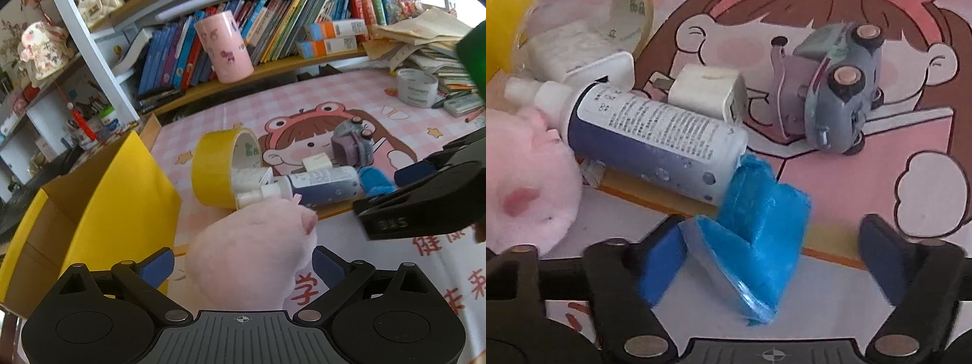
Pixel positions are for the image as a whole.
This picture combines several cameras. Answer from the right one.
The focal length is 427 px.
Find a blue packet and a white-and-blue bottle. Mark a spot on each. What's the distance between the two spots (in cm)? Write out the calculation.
Blue packet: pixel (758, 233), depth ≈ 13.3 cm
White-and-blue bottle: pixel (656, 136), depth ≈ 15.5 cm
Difference across the image ≈ 4.9 cm
Depth difference = 15.5 − 13.3 = 2.2 cm
Total distance = √(difference across the image² + depth difference²) = √(4.9² + 2.2²) = 5.4 cm
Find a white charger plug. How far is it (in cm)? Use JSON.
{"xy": [707, 93], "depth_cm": 18.2}
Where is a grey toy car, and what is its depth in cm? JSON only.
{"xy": [838, 90], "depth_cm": 15.9}
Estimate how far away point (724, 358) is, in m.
0.054
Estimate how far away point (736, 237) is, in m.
0.131
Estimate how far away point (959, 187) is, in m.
0.169
